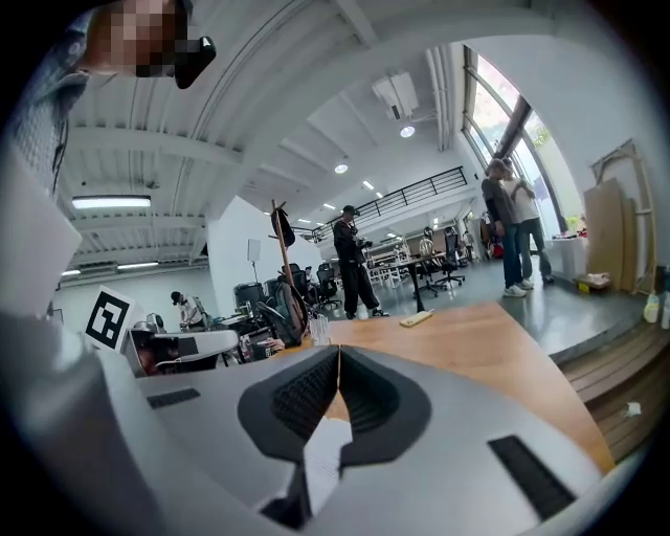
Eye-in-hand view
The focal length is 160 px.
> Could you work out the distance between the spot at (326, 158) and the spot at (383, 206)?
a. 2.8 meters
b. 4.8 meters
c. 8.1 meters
a.
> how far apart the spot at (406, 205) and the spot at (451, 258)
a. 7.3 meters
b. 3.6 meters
b.
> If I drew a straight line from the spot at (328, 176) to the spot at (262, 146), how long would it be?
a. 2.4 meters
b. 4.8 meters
b.
